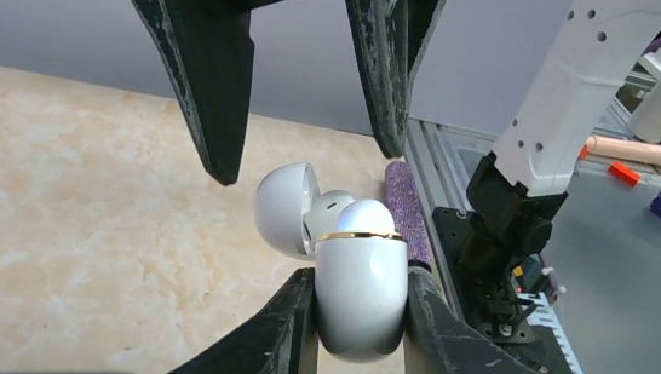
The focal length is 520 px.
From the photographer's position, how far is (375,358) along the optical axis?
0.12 m

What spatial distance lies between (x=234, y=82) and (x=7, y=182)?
1.448 ft

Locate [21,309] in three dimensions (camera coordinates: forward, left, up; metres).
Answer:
(0.420, 0.245, -0.097)

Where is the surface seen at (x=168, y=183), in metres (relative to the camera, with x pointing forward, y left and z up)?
(0.578, 0.174, 0.003)

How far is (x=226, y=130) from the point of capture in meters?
0.17

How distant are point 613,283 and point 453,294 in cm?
24.7

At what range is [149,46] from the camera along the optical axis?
2.376ft

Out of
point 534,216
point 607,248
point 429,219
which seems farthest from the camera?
point 607,248

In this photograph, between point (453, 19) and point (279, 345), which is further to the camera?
point (453, 19)

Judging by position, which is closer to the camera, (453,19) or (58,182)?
(58,182)

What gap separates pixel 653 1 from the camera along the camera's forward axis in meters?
0.36

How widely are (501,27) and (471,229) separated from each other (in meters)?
0.35

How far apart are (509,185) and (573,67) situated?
0.398 feet

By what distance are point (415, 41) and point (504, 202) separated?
358mm

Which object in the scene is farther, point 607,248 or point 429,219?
point 607,248

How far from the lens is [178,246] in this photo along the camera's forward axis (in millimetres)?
512

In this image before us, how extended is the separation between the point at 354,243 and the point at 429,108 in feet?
2.43

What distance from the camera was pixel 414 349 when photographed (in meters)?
0.10

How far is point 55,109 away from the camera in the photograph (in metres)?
0.62

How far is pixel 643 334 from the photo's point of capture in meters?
0.58

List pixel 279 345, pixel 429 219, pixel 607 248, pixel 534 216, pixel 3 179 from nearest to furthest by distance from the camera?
1. pixel 279 345
2. pixel 534 216
3. pixel 3 179
4. pixel 429 219
5. pixel 607 248

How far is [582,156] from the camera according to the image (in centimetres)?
88.5

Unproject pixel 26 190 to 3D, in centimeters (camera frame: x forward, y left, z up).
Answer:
(51.6, 29.2, -0.4)
